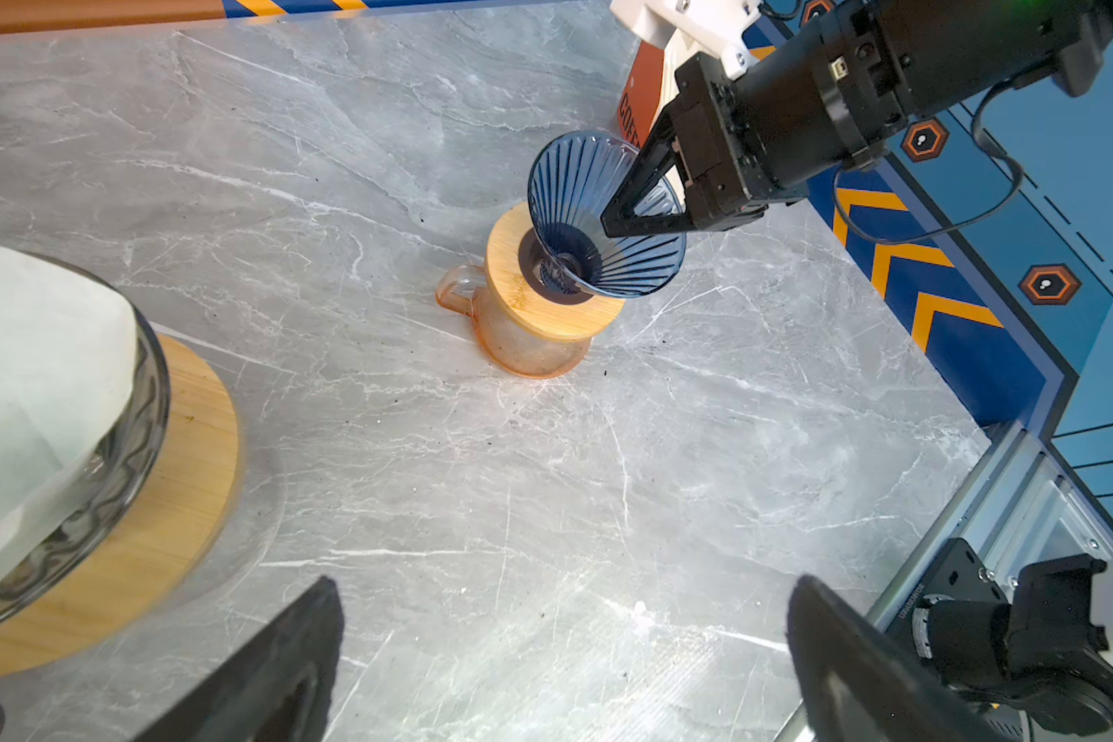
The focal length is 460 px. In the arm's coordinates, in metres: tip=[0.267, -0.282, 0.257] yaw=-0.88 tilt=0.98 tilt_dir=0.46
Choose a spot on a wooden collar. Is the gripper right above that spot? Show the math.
Wooden collar: pixel (511, 259)
Going straight down, the gripper lands at: (445, 599)
Offset right in the image ≈ 0.011 m
Offset up in the image ≈ 0.181 m
Image right, in the arm's axes = (cos(yaw), sin(yaw)) = (cos(-0.88), sin(-0.88)) = (0.637, -0.771)
Image up, in the arm's axes = (-sin(yaw), cos(yaw)) = (0.771, 0.637)
Move = offset right × image right + offset up × image up = 0.011 × (0.637, -0.771) + 0.181 × (0.771, 0.637) = (0.147, 0.107) m
New position = tip + move = (0.267, -0.282) + (0.147, 0.107) = (0.414, -0.175) m
Length of the move = √(0.147² + 0.107²) = 0.182 m
Lined up (within 0.02 m)? 0.182 ≥ 0.02, so no
